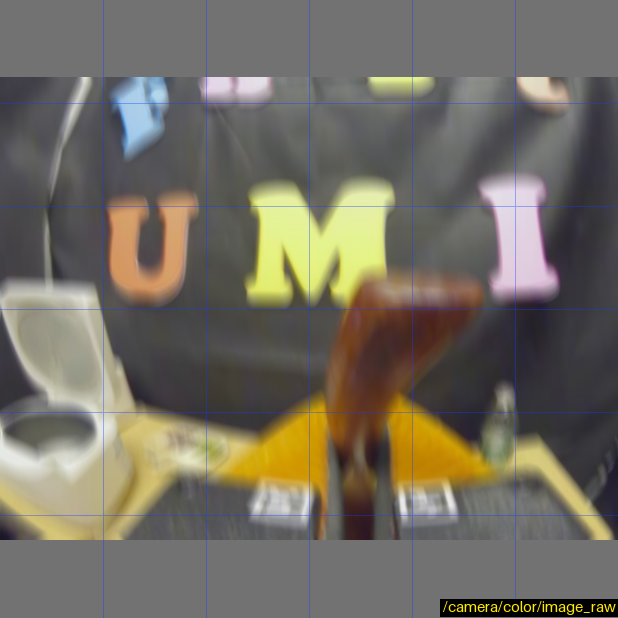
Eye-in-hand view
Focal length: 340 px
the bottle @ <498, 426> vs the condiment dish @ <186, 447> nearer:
bottle
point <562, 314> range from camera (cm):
62.5
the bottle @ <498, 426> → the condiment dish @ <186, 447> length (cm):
62.8
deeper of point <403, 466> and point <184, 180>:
point <184, 180>
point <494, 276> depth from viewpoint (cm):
65.2
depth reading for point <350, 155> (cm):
71.6
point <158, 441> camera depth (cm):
65.9
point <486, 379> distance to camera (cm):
68.7
